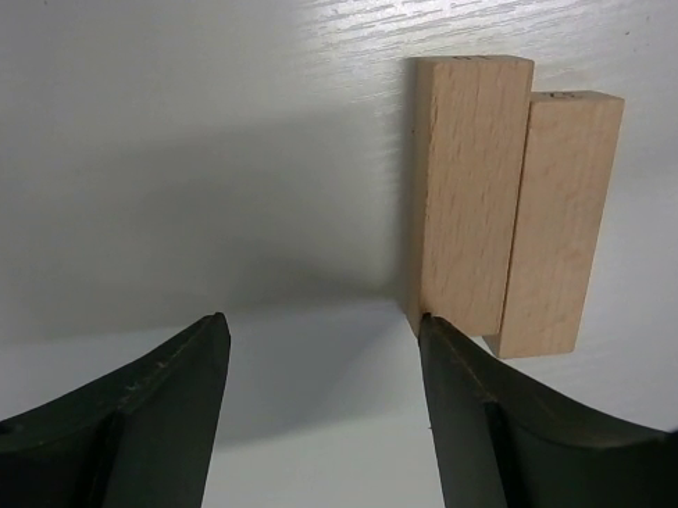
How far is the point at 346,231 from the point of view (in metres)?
0.149

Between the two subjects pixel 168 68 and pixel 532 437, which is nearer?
pixel 532 437

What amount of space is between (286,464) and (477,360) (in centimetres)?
10.2

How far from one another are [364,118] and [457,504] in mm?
89

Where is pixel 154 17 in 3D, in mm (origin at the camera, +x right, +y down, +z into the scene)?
(-41, -52, 120)

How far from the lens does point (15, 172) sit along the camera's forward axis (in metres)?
0.131

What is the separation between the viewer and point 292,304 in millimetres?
156

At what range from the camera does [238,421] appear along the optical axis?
172 mm

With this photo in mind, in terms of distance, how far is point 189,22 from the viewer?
4.79 inches

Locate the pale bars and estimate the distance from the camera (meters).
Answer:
(514, 203), 0.138 meters

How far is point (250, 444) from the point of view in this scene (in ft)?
0.579

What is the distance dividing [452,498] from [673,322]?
4.66 inches

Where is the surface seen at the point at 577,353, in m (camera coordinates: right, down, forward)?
(0.079, 0.033, 0.178)

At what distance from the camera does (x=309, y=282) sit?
0.154m

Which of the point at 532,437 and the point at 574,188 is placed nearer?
the point at 532,437

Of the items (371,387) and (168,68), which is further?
(371,387)

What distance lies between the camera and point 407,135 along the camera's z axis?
0.456 ft

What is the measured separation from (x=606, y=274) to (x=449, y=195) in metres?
0.067
